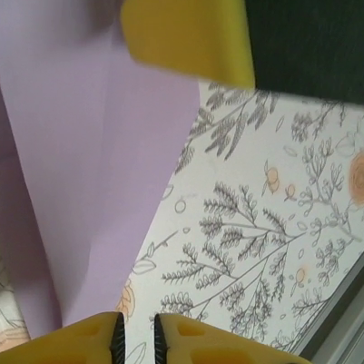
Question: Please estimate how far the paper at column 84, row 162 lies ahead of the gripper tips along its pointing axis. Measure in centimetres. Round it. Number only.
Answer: 6

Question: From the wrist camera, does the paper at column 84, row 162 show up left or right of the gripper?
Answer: left

